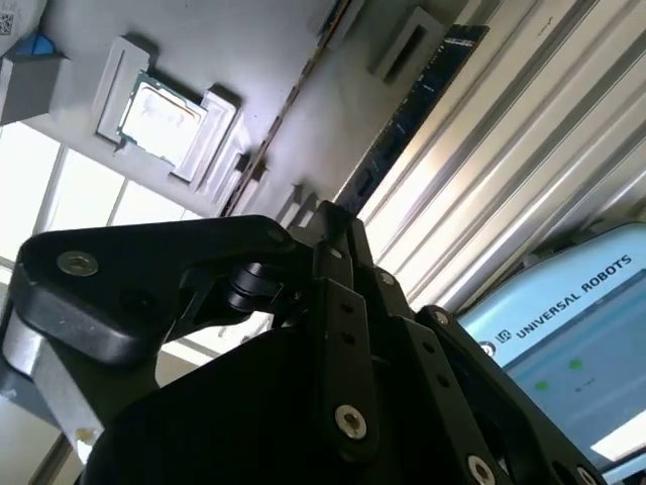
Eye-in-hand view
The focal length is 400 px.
The image puts pixel (154,349) at a depth of 2.8 in.
Along the depth axis, pixel (385,301) lies beyond pixel (122,347) by 1.5 in.
Pixel (459,133) has a depth from the camera of 9.1 in.
Pixel (577,25) lies at roughly 8.0 in from the camera.
